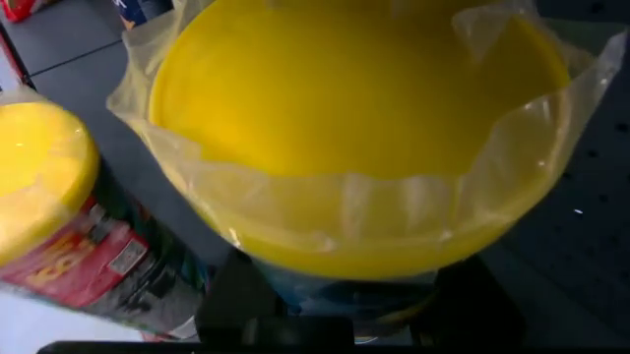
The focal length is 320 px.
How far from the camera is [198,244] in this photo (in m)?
0.311

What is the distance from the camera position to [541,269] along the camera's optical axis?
0.294m

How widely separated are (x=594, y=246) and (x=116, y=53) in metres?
0.614

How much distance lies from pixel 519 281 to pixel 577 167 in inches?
5.09

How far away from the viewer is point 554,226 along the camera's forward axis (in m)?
0.258

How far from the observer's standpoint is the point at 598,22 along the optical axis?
17.0 centimetres

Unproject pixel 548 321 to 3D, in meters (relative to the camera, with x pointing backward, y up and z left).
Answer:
(-0.278, -0.124, -0.204)

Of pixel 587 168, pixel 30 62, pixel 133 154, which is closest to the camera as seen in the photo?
pixel 587 168

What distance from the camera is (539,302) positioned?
0.286 m

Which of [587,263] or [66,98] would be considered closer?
[587,263]

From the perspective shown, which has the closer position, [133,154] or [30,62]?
[133,154]

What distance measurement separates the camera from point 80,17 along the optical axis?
55.2 cm

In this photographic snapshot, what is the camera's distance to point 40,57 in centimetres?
48.6

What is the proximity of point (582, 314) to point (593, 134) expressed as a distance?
0.176 meters

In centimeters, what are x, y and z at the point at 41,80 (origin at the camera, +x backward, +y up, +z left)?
(-45.4, 13.7, 37.9)

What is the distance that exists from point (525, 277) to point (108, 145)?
0.466 metres

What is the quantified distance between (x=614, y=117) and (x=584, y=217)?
0.083 m

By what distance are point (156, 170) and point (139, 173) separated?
0.019 metres

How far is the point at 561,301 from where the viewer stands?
0.937ft

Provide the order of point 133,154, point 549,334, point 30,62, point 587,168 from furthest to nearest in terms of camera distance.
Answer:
point 30,62 → point 133,154 → point 549,334 → point 587,168

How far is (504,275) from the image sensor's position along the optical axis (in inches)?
11.81

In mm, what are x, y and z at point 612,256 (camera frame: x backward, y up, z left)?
(-235, -57, -219)
